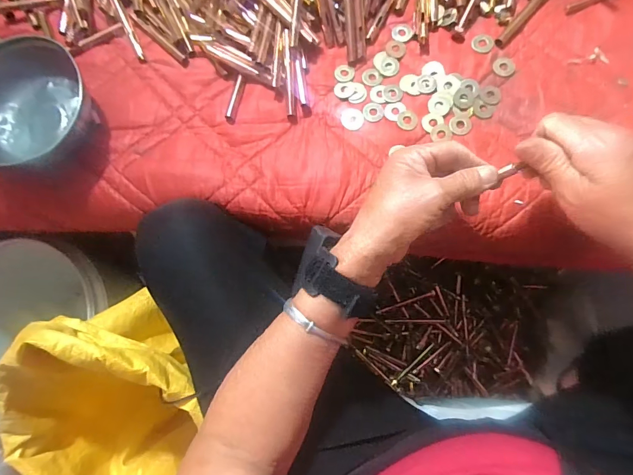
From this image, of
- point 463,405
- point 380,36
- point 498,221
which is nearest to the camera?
point 498,221

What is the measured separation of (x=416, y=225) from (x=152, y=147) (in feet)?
0.985

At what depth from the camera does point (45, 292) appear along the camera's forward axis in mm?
751

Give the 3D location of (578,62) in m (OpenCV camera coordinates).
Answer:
(0.269, -0.179, 0.392)

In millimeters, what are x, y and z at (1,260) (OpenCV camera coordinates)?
(-584, 43, 689)

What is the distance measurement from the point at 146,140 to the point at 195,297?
0.185 metres

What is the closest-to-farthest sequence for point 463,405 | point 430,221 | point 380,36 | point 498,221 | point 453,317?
1. point 430,221
2. point 498,221
3. point 380,36
4. point 463,405
5. point 453,317

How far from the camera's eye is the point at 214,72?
43.0 centimetres

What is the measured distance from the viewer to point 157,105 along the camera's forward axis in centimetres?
42.1

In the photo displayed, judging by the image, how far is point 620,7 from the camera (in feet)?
1.314

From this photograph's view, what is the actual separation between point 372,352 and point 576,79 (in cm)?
48.8

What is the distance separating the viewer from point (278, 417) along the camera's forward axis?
278 mm

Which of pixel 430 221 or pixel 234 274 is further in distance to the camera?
pixel 234 274

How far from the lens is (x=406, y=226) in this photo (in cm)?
27.4

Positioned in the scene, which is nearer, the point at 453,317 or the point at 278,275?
the point at 278,275

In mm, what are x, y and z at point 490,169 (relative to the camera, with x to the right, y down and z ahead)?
(135, -52, 292)

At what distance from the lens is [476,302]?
66.4cm

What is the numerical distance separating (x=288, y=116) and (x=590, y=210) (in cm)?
28.6

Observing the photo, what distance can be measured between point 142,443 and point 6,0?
2.076 feet

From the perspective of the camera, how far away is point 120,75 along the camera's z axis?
43.6 centimetres

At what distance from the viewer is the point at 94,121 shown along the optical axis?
0.409 meters

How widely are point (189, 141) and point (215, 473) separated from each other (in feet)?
1.043

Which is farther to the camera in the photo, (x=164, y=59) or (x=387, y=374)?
(x=387, y=374)
